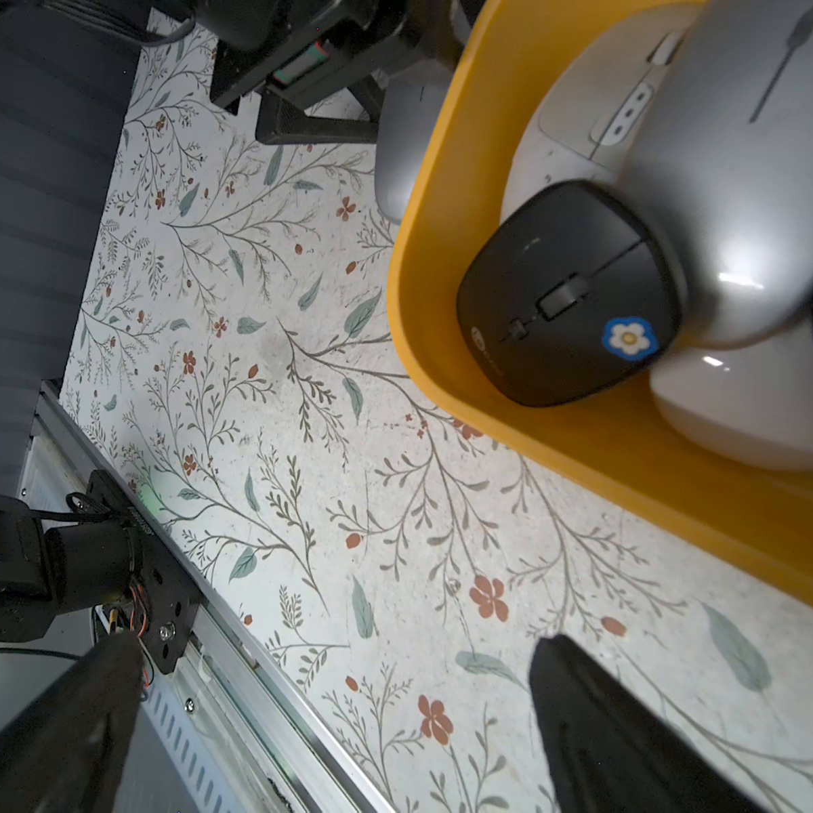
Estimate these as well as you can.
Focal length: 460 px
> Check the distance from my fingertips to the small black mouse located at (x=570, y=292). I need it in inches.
approx 4.1 in
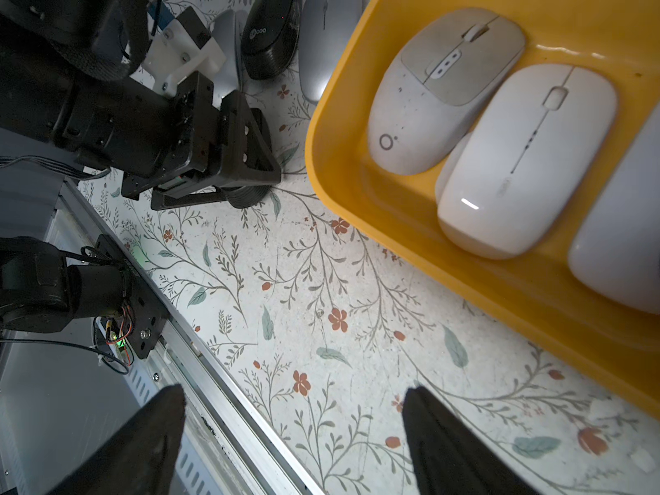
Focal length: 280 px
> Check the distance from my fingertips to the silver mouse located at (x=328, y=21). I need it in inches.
approx 10.7 in
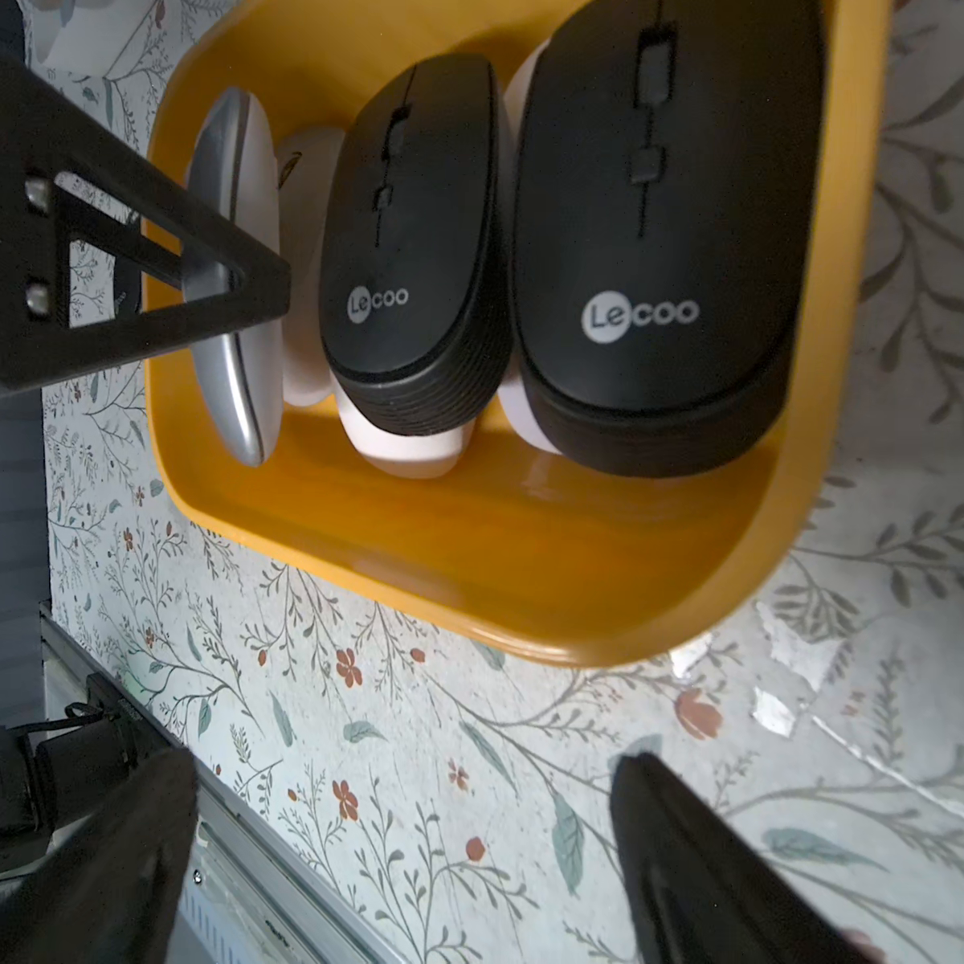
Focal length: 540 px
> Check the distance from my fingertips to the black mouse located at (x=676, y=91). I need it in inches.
approx 5.1 in
